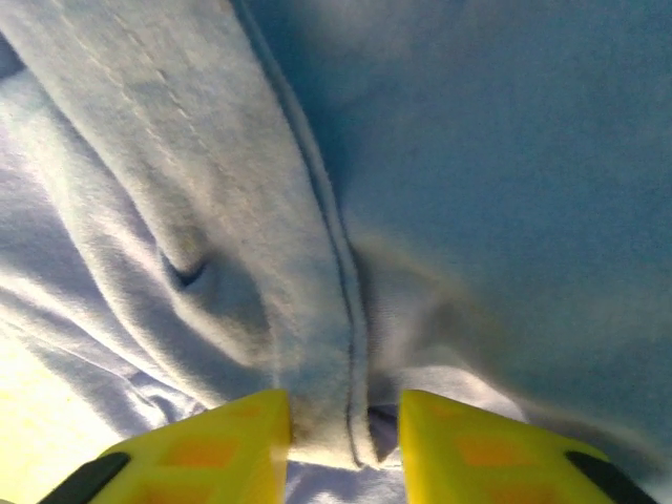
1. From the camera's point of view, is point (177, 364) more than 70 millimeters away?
Yes
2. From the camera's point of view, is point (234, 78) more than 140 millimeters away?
No
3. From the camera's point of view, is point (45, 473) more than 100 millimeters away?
Yes
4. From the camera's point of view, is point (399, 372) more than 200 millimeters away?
No
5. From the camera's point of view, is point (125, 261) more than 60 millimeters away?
Yes
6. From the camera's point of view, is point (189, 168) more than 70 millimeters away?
Yes
